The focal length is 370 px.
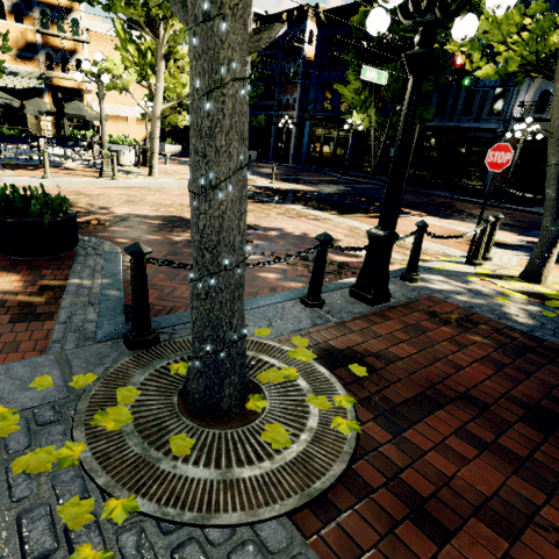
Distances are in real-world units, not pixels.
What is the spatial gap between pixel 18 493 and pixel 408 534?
75.8 inches

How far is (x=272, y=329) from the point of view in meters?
3.63

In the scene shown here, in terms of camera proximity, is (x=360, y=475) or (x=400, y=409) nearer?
(x=360, y=475)

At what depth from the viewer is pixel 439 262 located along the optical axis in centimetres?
672

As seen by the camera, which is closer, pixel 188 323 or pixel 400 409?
pixel 400 409

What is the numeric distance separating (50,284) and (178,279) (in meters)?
1.51

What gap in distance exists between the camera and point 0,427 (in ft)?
6.76

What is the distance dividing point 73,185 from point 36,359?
10.4 metres

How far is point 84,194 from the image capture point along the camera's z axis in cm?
1018

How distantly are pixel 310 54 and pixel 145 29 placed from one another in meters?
24.1

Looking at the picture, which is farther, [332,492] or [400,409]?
[400,409]

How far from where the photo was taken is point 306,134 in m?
32.4

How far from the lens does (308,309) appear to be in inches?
164

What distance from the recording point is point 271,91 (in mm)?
35804

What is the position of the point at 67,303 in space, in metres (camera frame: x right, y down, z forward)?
(-2.13, 0.25, 3.65)

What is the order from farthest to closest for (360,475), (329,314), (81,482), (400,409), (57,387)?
(329,314), (400,409), (57,387), (360,475), (81,482)

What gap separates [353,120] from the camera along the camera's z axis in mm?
23896

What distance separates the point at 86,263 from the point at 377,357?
380 cm

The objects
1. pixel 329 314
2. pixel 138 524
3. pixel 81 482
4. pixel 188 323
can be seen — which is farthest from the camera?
pixel 329 314

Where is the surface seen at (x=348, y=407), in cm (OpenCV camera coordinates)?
(48, 91, 261)

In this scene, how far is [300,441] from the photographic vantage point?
2.25 meters

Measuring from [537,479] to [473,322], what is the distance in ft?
7.80

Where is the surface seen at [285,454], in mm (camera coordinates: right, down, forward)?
(31, 1034, 2134)
